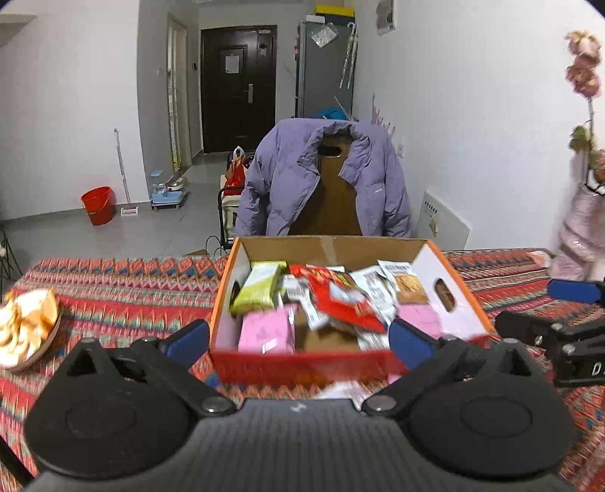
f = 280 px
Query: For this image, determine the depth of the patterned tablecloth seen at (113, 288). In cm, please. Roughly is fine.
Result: 41 centimetres
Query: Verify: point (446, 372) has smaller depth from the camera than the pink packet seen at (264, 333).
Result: Yes
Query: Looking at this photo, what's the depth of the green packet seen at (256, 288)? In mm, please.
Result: 368 millimetres
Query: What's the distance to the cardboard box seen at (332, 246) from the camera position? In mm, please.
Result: 459 millimetres
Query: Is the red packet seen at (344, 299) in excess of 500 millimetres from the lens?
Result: No
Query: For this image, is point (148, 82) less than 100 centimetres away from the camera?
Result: No
